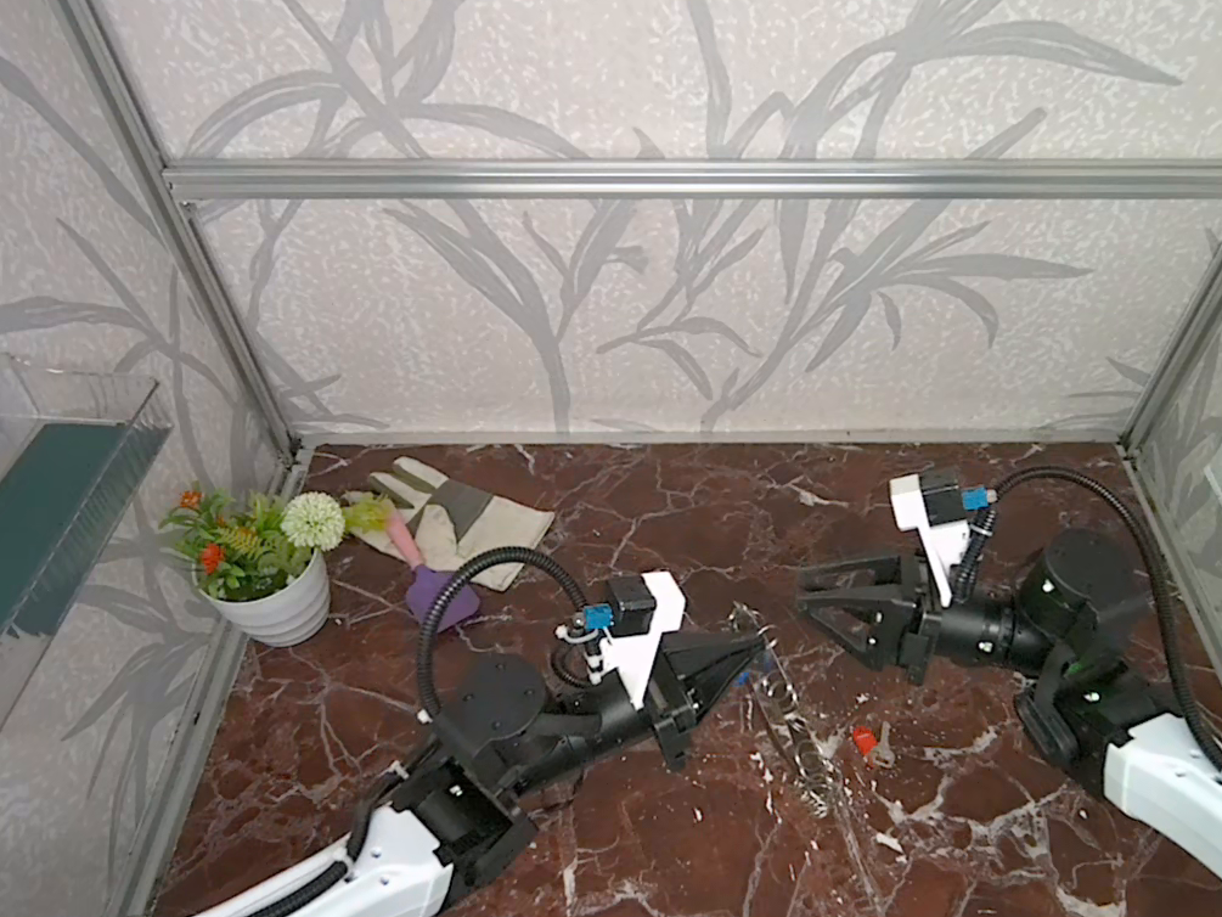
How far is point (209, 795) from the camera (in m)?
0.918
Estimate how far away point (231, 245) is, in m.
1.043
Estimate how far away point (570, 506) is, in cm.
117.4
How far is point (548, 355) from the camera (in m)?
1.183
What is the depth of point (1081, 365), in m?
1.205
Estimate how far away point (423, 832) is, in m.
0.566
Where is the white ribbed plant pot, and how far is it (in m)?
(287, 617), 0.976 m
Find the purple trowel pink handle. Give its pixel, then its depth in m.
(426, 585), 1.085 m
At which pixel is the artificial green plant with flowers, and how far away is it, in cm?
(248, 546), 88.4 cm
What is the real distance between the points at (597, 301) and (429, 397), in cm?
28.5
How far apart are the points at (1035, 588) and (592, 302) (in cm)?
70.1
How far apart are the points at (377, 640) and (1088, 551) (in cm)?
77.9
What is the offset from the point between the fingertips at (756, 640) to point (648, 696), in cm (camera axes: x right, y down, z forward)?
-7.9, 3.0, -5.6
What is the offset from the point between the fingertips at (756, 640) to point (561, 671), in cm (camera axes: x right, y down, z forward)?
-14.0, 1.6, -4.4
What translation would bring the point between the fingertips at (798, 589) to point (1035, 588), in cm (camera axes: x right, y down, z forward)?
14.8, -0.7, -8.3
